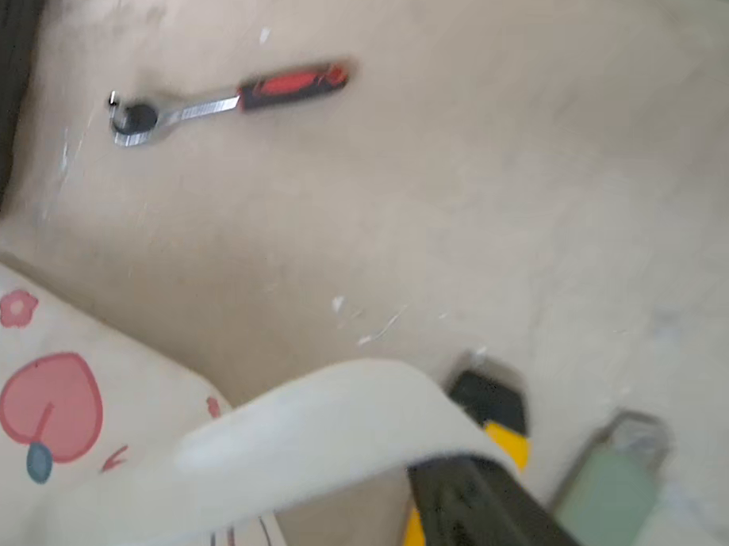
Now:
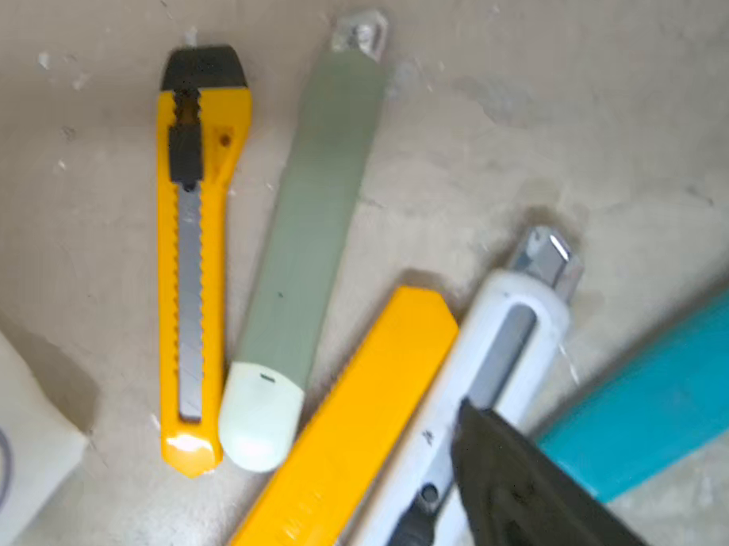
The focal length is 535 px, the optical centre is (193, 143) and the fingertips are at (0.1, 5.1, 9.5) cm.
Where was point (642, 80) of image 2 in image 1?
out of view
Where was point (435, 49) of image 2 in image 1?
[707, 488]
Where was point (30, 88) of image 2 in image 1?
[317, 320]
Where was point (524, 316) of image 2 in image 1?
out of view
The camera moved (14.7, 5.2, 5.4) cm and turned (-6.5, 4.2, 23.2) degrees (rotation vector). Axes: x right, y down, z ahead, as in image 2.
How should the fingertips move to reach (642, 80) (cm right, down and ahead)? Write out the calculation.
Match in image 1: out of view, so can't triangulate
Depth ~ 19.0 cm
Right of the camera = (x - centre x) * depth / focal length = (642 - 193) * 19.0 / 535 = 15.9 cm
Down from the camera = (y - centre y) * depth / focal length = (80 - 143) * 19.0 / 535 = -2.2 cm
From the fingertips = (right, down, depth) - fingertips = (15.9, -2.2, 19.0) - (0.1, 5.1, 9.5) = (15.8, -7.3, 9.5) cm
Is that point where the fingertips would close? no
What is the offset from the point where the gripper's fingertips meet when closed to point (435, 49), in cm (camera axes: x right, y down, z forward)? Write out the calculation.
Match in image 1: (707, 488)
Lens distortion: small
Corrected for the turn = (707, 488) rotated by (6.5, -4.2, -23.2) degrees = (690, 197)
Shift in x = 690 - 435 = 255 px
Pixels from centre = 690 - 193 = 497 px
Depth = (focal length * move right - pixels from centre * move ahead) / shift = (535 * 14.7 - 497 * 5.4) / 255 = (7864.5 - 2683.8) / 255 = 5180.7 / 255 = 20.3 cm
Right of the camera ~ 9.2 cm
Down from the camera ~ -3.3 cm
From the fingertips = (right, down, depth) - fingertips = (9.2, -3.3, 20.3) - (0.1, 5.1, 9.5) = (9.1, -8.4, 10.8) cm
Is that point where the fingertips would close? no
